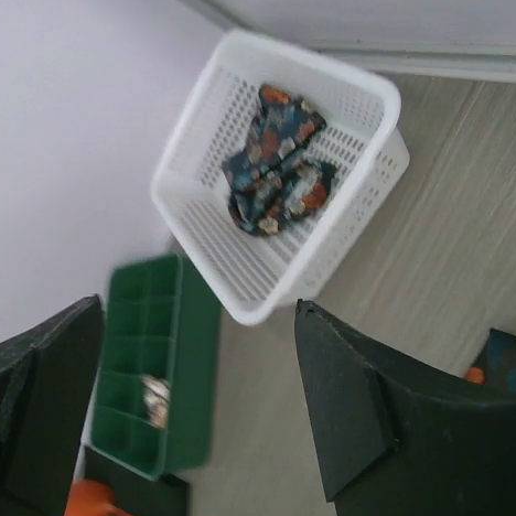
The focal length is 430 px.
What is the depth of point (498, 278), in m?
0.358
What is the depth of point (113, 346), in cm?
75.5
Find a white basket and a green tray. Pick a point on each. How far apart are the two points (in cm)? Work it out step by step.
White basket: pixel (258, 275), depth ≈ 54.4 cm
Green tray: pixel (162, 326), depth ≈ 69.0 cm
Offset across the image ≈ 16.1 cm
Depth offset = 69.0 − 54.4 = 14.6 cm
Straight-line distance = √(offset across the image² + depth offset²) = √(16.1² + 14.6²) = 21.7 cm
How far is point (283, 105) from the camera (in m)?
0.580
